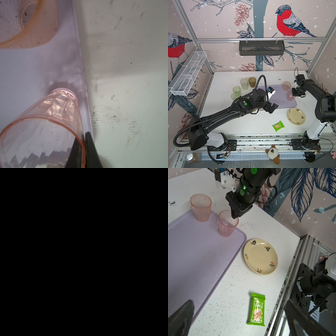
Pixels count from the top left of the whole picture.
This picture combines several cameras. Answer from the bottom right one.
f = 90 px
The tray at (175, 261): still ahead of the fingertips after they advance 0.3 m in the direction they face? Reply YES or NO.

NO

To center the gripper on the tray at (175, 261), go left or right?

left

